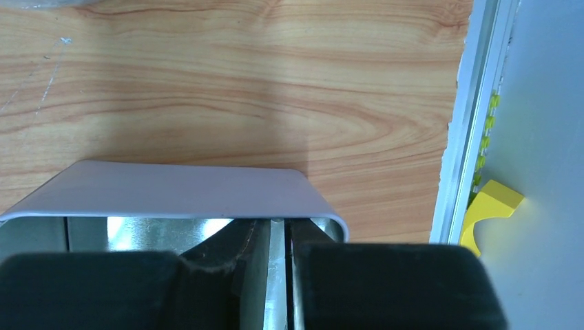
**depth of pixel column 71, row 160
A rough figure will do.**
around 5 in

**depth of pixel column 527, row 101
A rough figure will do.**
around 8 in

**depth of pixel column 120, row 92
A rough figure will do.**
around 5 in

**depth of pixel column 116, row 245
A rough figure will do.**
around 6 in

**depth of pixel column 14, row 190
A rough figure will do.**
around 5 in

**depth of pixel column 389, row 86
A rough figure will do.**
around 6 in

